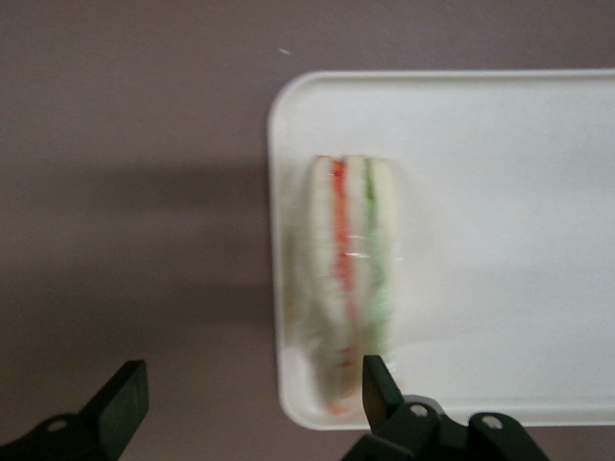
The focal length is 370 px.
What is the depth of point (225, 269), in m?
0.27
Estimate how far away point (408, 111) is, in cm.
24.4
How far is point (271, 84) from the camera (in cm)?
24.0
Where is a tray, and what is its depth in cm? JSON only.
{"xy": [503, 156], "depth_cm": 25.2}
